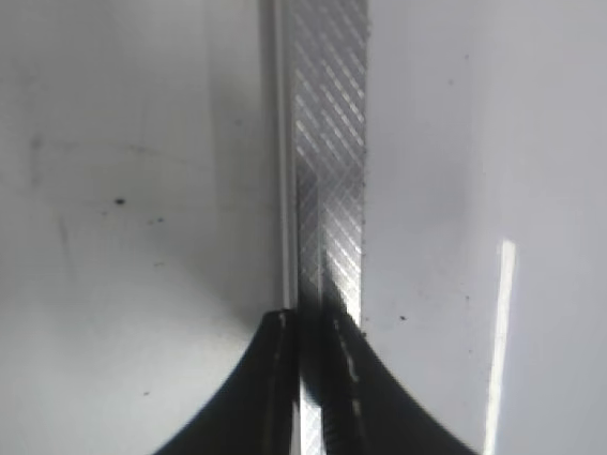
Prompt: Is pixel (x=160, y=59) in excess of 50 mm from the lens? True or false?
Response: True.

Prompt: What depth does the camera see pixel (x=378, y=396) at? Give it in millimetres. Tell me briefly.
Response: Relative to the camera, pixel (x=378, y=396) sits at a depth of 84 mm.

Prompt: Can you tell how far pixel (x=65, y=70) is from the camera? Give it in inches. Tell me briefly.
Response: From the viewpoint of this photo, pixel (x=65, y=70) is 4.0 in away.

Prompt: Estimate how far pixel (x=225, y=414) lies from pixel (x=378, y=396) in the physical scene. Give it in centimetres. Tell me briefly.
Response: In the real scene, pixel (x=378, y=396) and pixel (x=225, y=414) are separated by 2.4 cm, point to point.

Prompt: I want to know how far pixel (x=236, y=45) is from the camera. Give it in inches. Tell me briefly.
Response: Relative to the camera, pixel (x=236, y=45) sits at a depth of 4.3 in.

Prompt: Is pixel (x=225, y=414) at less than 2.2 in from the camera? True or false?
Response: False.

